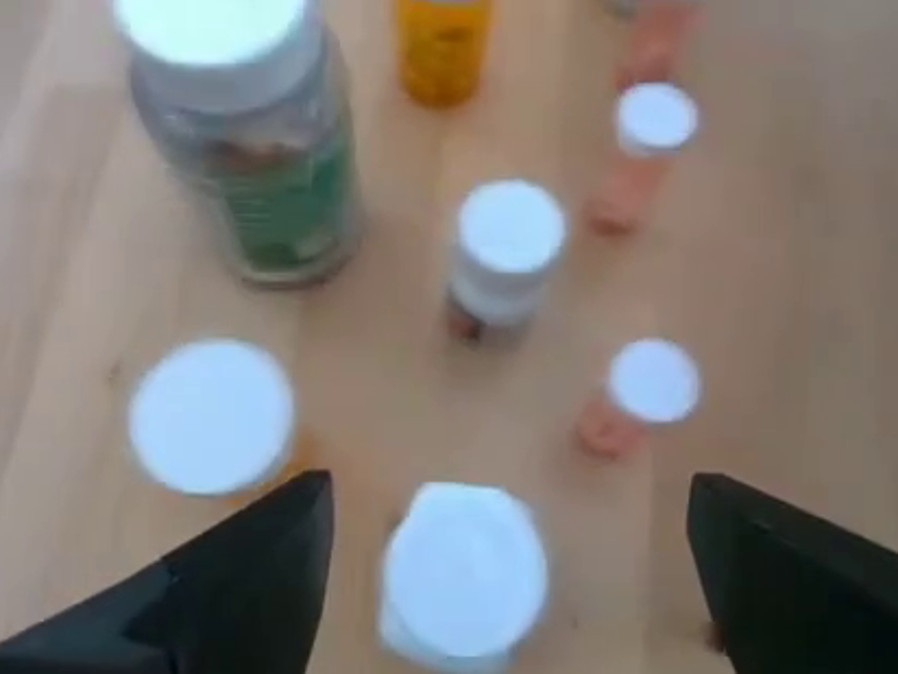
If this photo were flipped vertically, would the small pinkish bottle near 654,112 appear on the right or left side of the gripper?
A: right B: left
A
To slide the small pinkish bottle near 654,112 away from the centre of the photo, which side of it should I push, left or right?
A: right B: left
B
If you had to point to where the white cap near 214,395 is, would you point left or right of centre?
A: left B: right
A
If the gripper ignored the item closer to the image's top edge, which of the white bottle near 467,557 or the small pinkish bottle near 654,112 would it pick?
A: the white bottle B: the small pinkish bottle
A
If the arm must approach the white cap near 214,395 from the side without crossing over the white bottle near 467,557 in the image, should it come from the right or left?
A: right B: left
B
